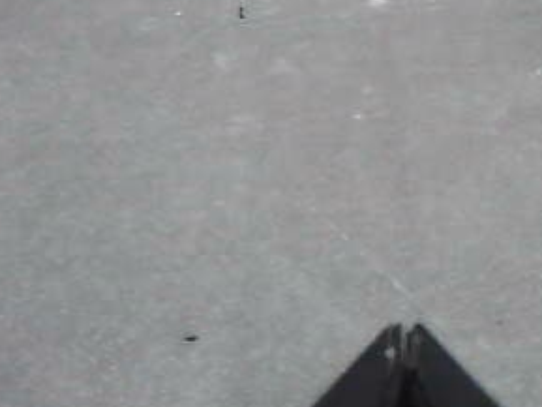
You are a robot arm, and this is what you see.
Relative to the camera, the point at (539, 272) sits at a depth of 11.6 in.
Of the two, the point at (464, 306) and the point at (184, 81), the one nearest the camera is the point at (464, 306).
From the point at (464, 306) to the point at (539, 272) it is 1.3 in.
